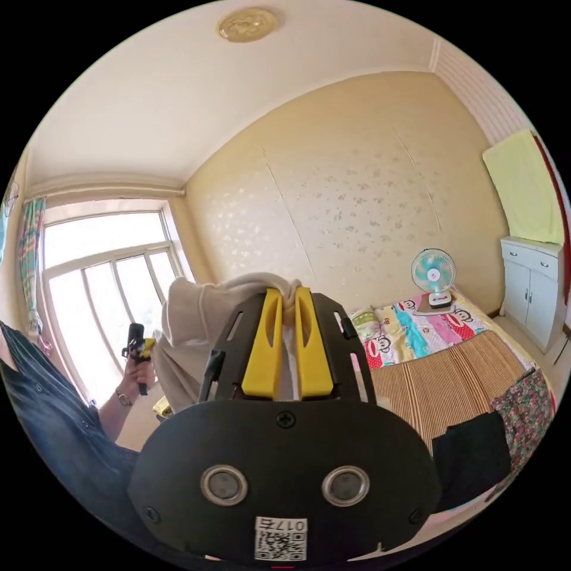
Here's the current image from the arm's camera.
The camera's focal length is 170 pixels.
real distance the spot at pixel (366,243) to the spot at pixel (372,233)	0.11 m.
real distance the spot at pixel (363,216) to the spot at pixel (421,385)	1.40 m.
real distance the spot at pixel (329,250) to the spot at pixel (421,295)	1.04 m.
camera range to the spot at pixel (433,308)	1.06 m.
